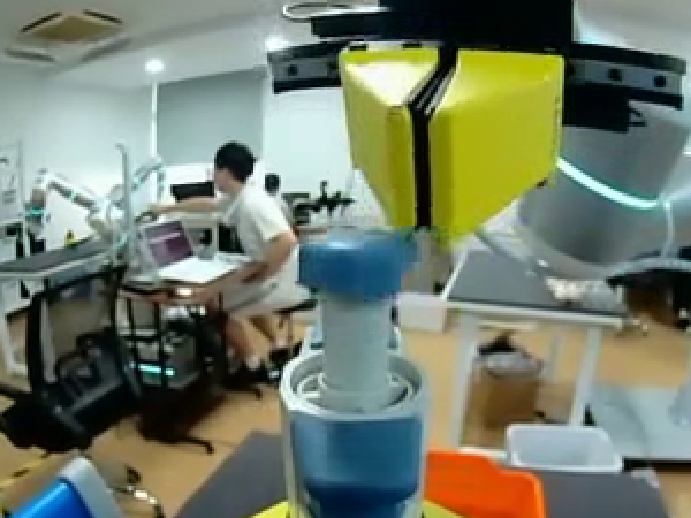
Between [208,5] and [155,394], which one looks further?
[208,5]

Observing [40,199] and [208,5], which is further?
[208,5]

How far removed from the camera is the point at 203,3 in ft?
11.30

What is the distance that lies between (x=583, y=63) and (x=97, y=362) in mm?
1714

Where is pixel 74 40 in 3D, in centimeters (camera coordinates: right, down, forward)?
(-245.7, -209.8, 369.7)

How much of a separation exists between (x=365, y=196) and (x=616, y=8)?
3.32 meters

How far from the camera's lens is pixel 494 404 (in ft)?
7.24

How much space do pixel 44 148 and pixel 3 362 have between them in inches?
104.04

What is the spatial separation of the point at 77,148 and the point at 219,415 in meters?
4.23

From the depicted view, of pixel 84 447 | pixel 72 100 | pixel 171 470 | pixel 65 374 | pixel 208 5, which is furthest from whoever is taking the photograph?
pixel 72 100

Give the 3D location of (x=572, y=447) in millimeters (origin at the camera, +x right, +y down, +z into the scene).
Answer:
(880, 707, 1639)

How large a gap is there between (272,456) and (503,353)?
6.329 ft

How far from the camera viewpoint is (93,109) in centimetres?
524.2

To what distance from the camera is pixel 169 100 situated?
19.689 ft

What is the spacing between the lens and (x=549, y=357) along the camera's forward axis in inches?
110.30

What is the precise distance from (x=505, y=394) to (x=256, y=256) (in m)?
1.39

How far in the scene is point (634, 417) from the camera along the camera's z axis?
207.7cm

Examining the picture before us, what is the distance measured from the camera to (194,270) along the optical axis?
222.9 cm

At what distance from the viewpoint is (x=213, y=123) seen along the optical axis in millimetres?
5911

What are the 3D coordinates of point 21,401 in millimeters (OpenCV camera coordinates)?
(-998, 405, 1217)

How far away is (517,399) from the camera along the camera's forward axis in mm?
2194

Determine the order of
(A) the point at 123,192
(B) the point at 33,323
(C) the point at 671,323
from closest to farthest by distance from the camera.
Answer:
(B) the point at 33,323, (A) the point at 123,192, (C) the point at 671,323

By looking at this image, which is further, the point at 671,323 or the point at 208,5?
the point at 671,323
